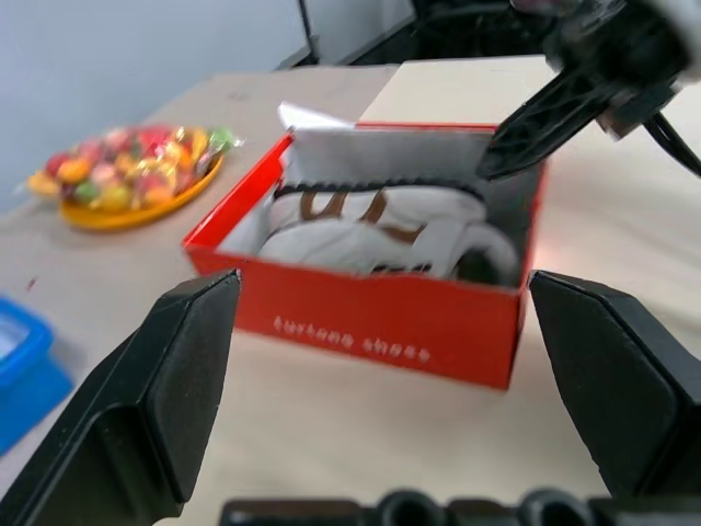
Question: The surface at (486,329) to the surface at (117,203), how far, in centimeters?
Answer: approx 40 centimeters

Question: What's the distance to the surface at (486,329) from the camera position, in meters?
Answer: I'd estimate 0.21 meters.

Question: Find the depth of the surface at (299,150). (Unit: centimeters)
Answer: About 37 centimeters from the camera.

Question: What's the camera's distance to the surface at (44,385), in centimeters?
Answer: It's 28 centimeters away.

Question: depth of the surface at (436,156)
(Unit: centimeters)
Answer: About 33 centimeters.

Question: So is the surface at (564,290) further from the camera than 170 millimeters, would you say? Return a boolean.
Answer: False

